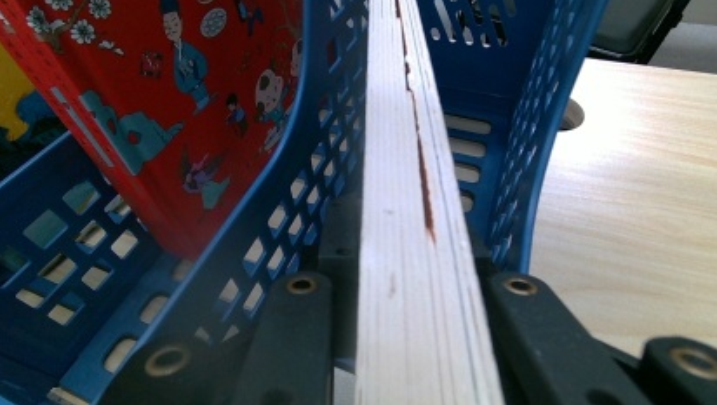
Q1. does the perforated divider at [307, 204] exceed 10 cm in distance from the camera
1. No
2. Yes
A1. 2

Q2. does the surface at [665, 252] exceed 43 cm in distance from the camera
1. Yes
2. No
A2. 2

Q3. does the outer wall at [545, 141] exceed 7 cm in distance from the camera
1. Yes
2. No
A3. 1

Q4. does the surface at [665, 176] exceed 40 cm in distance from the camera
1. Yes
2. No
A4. 2

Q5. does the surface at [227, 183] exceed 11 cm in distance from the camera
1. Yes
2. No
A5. 1

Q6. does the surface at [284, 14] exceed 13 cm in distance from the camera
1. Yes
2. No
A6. 1

